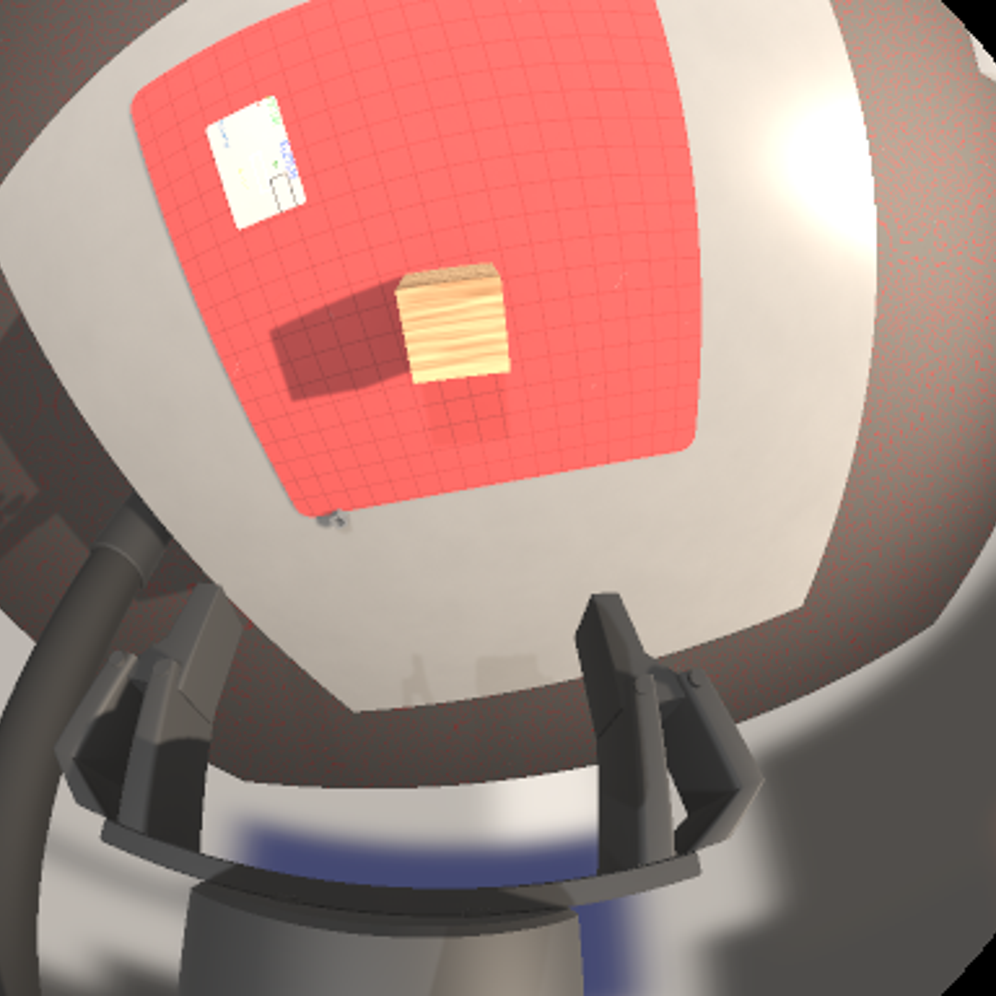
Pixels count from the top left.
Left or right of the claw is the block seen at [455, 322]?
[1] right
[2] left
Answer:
1
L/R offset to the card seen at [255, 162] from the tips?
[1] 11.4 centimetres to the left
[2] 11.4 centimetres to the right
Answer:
1
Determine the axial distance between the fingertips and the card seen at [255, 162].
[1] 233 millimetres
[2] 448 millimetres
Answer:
1
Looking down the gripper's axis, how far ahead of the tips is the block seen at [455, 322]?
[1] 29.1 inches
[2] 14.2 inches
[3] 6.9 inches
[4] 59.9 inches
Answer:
3
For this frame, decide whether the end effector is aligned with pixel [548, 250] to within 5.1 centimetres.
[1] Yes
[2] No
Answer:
2
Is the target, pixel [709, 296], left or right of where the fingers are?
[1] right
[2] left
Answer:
1
